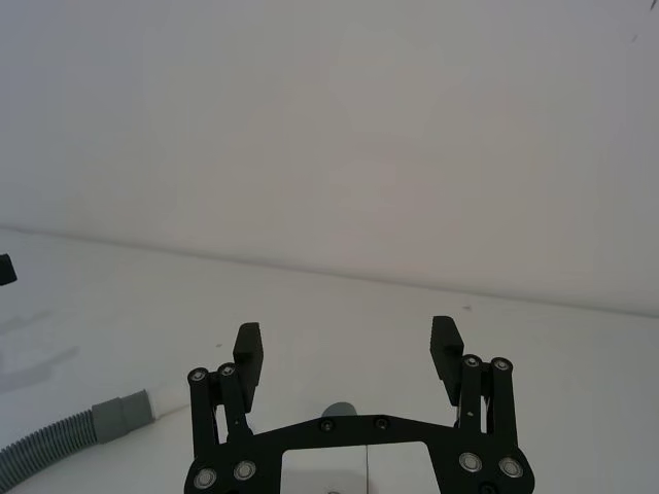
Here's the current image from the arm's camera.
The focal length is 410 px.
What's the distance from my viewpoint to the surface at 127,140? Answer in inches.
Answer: 19.2 inches
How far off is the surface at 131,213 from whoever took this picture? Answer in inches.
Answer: 21.1 inches
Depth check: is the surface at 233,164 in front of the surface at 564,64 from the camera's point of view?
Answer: No
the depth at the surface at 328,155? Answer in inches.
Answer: 17.9 inches
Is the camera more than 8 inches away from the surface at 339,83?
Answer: Yes
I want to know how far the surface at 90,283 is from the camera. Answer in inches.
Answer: 18.2 inches
